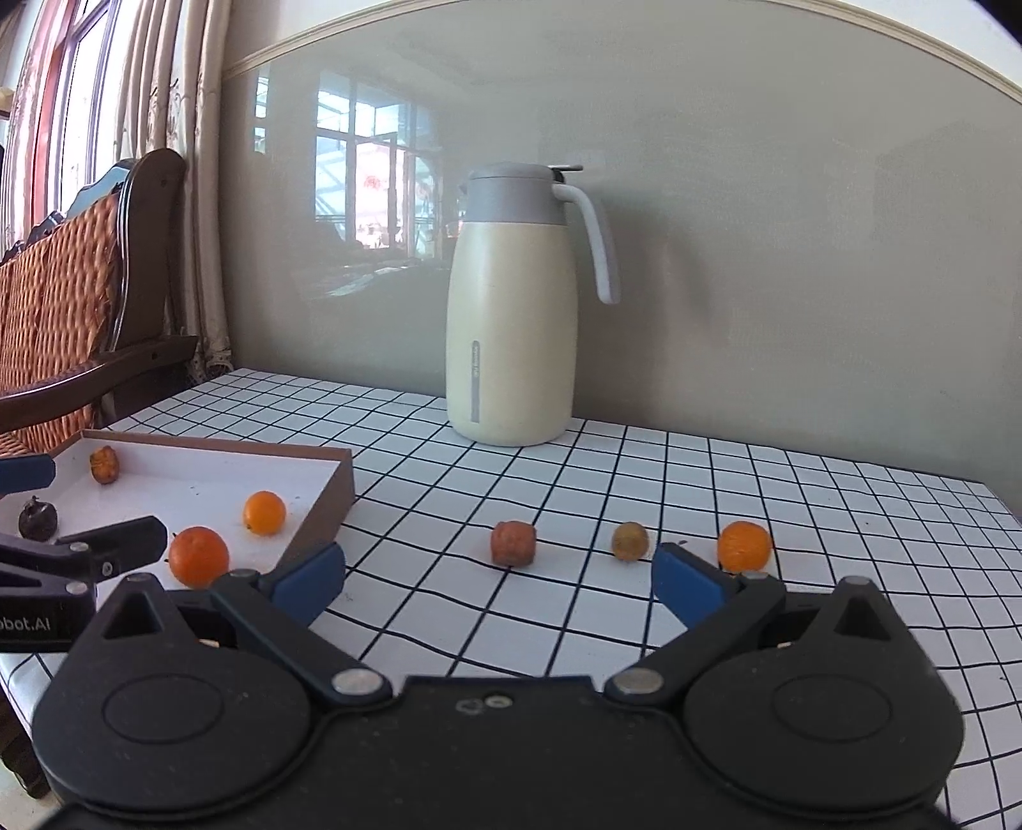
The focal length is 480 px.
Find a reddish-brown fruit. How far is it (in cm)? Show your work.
Position in the image: (513, 543)
Opposite edges: (513, 520), (513, 568)
Apparent size = 568 − 520 = 48 px
Real size ≈ 3.1 cm
Depth = focal length × real size / apparent size = 480 × 3.1 / 48 = 31.0 cm
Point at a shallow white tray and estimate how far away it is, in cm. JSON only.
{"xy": [333, 476], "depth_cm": 31.7}
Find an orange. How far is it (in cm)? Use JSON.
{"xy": [745, 544], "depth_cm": 27.8}
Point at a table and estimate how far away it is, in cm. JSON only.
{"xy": [799, 511], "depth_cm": 35.8}
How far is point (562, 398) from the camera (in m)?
0.468
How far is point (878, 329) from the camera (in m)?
0.411
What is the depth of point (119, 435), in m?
0.360
